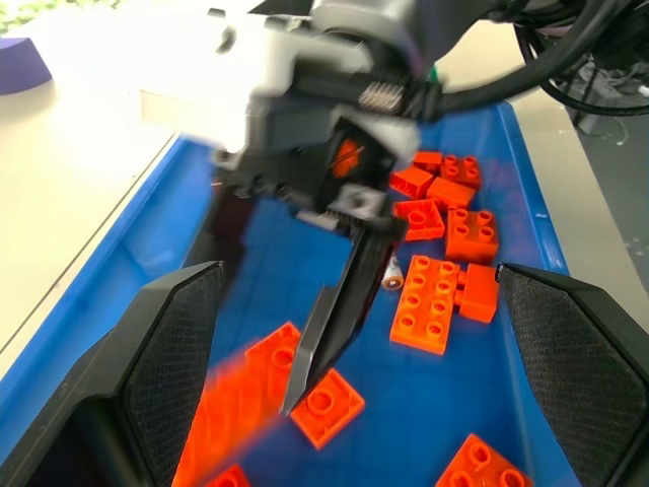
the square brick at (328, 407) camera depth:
18.5 cm
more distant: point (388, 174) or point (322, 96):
Point (388, 174)
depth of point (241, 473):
16.5 cm
